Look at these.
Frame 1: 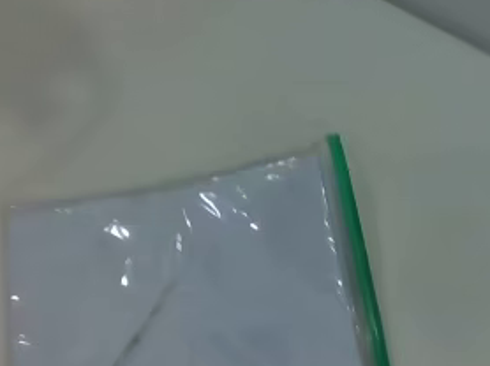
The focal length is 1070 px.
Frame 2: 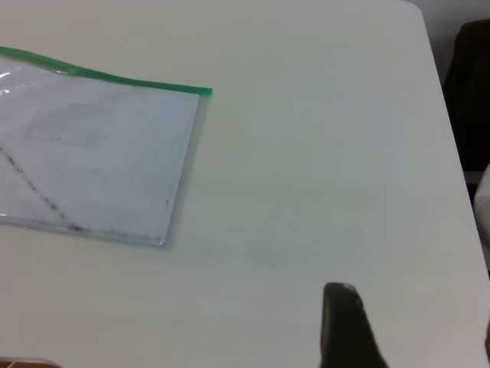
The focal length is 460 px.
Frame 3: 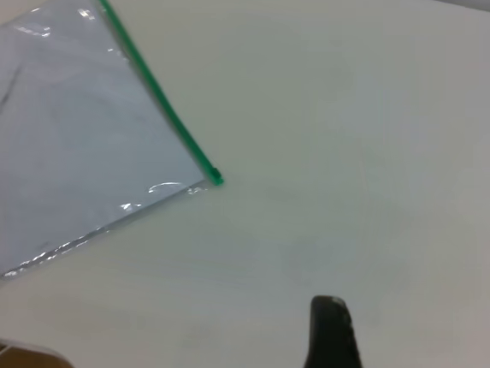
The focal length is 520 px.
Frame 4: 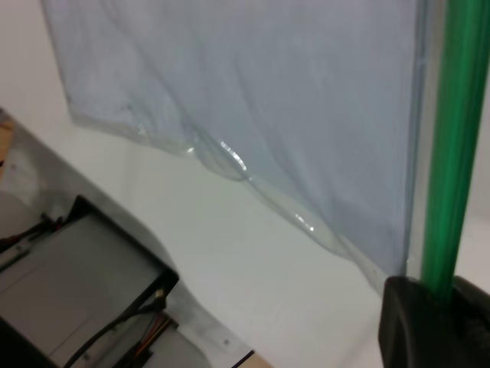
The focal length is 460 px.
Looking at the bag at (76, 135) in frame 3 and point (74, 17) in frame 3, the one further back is point (74, 17) in frame 3.
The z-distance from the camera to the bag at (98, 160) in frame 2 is 554 millimeters.
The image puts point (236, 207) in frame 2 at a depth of 531 millimeters.
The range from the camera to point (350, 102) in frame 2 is 626 millimeters.
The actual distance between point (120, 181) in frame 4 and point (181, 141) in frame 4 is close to 55 millimeters.
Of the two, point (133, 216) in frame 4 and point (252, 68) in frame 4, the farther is point (133, 216) in frame 4.
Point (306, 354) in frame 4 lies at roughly 277 millimeters from the camera.
